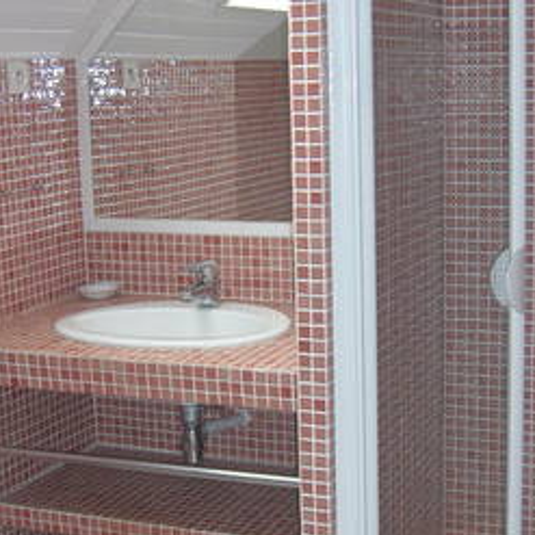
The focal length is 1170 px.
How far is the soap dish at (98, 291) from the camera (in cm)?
293.0
